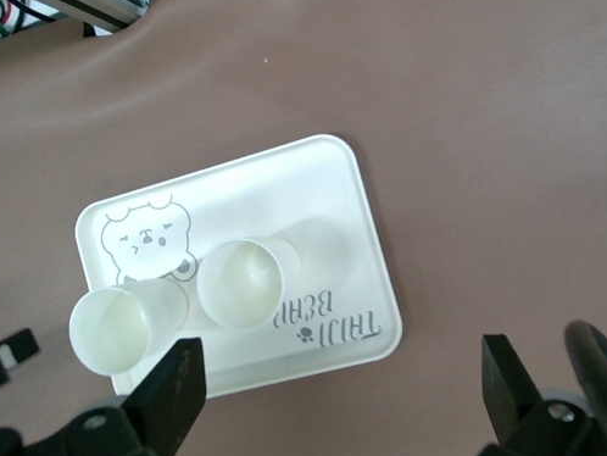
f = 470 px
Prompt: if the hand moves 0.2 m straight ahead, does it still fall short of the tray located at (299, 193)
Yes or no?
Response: yes

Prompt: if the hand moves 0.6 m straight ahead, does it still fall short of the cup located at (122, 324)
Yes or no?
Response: no

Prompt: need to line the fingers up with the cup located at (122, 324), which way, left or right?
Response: left

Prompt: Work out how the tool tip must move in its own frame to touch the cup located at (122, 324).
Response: 20.9 cm to the left, 10.4 cm down, 24.2 cm forward

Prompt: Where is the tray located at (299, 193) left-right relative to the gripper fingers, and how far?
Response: 5.9 cm to the left

